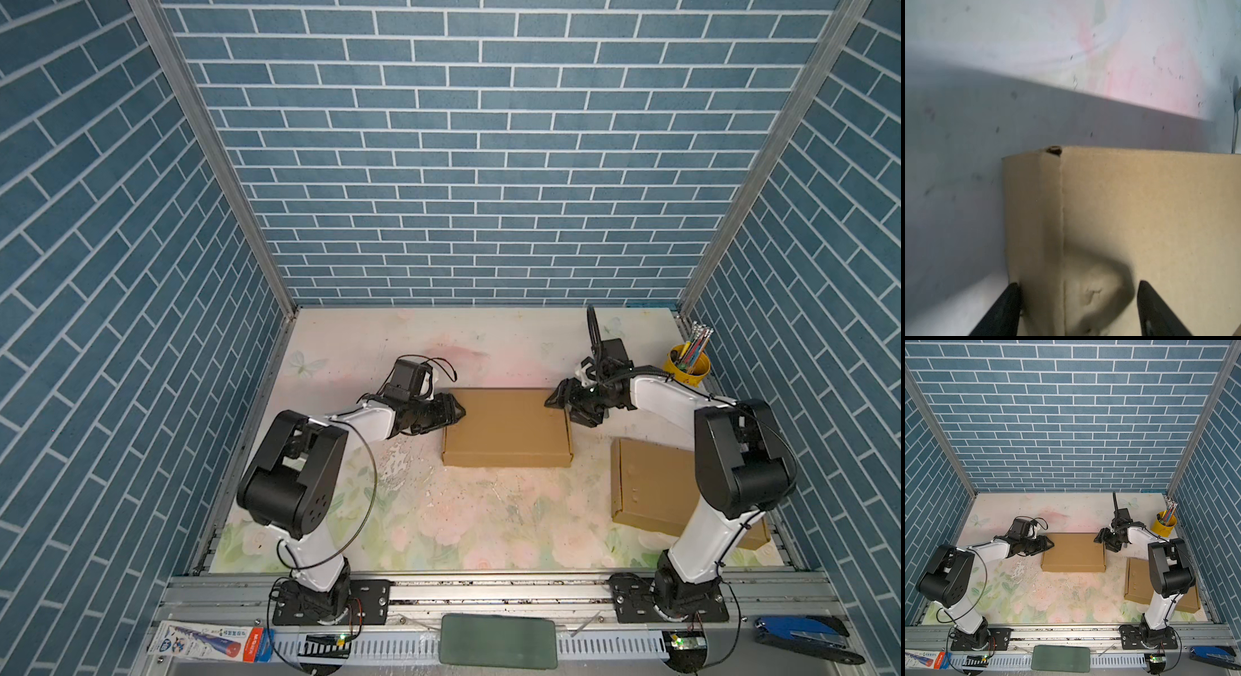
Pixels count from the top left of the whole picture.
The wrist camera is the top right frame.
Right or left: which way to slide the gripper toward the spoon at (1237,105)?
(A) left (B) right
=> (B) right
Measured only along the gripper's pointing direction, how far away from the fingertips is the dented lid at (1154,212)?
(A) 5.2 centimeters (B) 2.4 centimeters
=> (B) 2.4 centimeters
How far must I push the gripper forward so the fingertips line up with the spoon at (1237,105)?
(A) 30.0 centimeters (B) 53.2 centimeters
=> (A) 30.0 centimeters
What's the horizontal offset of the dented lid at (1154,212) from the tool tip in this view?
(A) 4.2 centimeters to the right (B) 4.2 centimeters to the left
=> (A) 4.2 centimeters to the right
